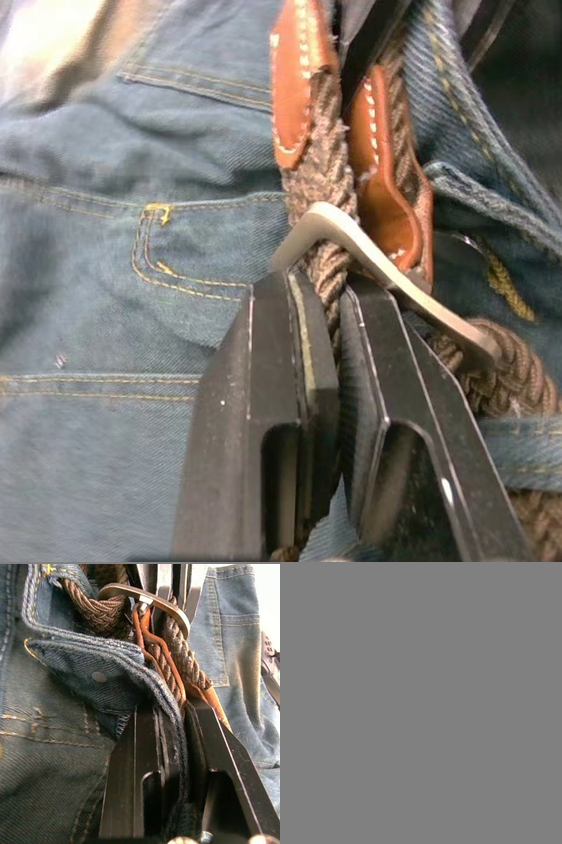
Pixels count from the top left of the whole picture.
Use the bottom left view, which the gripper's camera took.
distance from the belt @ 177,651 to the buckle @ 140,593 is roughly 2.7 centimetres
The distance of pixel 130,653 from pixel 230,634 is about 25.2 centimetres.
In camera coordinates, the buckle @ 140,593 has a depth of 8.8 centimetres.
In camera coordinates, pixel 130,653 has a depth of 7.7 centimetres.
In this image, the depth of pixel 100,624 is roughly 10.0 centimetres.
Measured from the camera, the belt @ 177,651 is 8.7 centimetres away.
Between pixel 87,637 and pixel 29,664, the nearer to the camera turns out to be pixel 87,637.
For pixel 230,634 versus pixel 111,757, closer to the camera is pixel 111,757.
